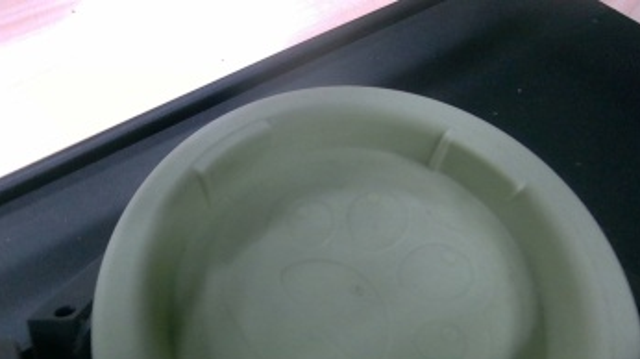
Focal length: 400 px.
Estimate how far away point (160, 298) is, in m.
0.060
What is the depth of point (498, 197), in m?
0.067
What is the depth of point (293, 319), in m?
0.060
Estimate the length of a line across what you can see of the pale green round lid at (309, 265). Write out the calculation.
Actual size ≈ 7.4 cm
Endpoints: (102, 265), (618, 265)
Size in the image = 618 - 102 = 516 px
